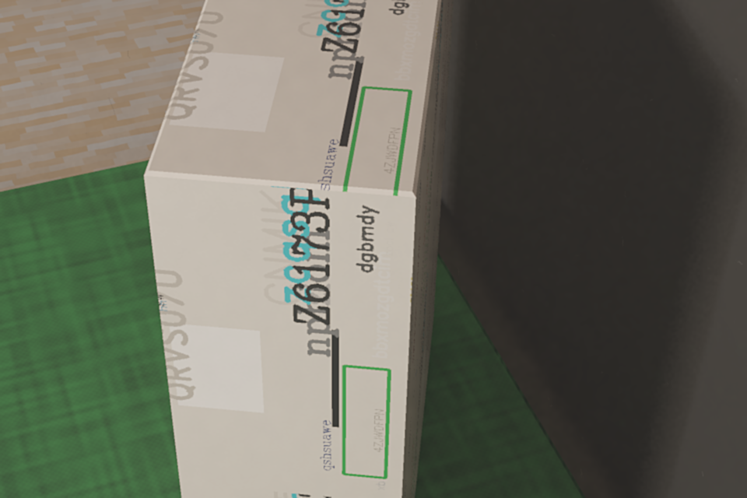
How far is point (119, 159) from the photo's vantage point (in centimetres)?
177.9

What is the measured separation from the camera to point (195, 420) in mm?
347

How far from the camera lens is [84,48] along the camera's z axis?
1953 millimetres

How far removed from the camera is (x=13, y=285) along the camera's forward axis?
571 millimetres

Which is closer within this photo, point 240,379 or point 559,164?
point 240,379

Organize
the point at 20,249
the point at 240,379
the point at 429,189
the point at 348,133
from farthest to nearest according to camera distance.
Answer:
the point at 20,249 → the point at 429,189 → the point at 240,379 → the point at 348,133

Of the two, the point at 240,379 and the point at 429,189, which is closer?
the point at 240,379

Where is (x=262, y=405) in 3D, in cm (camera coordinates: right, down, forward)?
(-2.6, 3.7, 34.1)

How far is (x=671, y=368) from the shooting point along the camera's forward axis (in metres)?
0.46

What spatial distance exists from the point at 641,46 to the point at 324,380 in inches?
6.26

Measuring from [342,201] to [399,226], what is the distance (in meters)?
0.01

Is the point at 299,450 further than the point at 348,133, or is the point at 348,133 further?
the point at 299,450

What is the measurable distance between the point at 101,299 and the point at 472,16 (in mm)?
181

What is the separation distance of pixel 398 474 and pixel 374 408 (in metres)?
0.02

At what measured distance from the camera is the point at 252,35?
1.095 feet

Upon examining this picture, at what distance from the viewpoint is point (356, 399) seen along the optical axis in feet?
1.10

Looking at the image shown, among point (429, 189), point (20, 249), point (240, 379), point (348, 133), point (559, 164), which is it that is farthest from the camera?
point (20, 249)

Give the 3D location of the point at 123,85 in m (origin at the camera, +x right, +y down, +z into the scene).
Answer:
(-0.328, -0.213, 1.891)

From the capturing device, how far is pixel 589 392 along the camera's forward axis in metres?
0.52

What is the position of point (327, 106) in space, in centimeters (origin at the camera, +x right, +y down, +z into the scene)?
(-1.0, -3.1, 31.4)

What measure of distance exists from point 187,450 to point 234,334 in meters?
0.04

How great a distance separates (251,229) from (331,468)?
0.258 feet

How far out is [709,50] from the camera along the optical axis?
39.2cm
